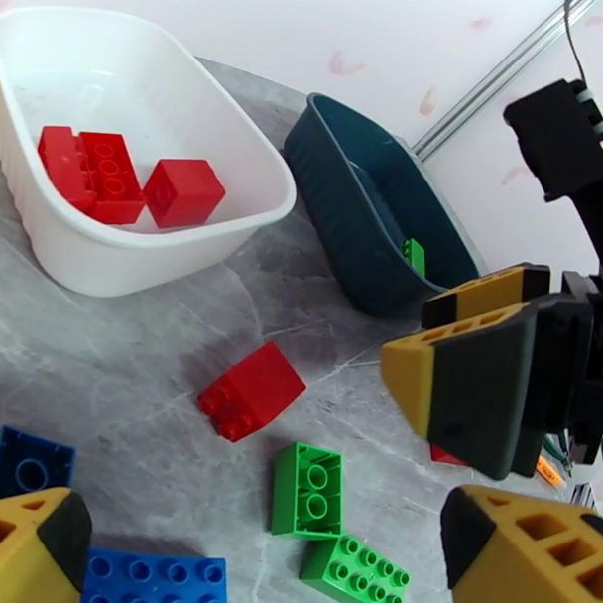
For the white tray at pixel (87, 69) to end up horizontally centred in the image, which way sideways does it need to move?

right

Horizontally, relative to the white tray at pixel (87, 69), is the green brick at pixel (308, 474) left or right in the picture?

right

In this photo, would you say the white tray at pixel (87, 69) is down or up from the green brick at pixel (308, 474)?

up

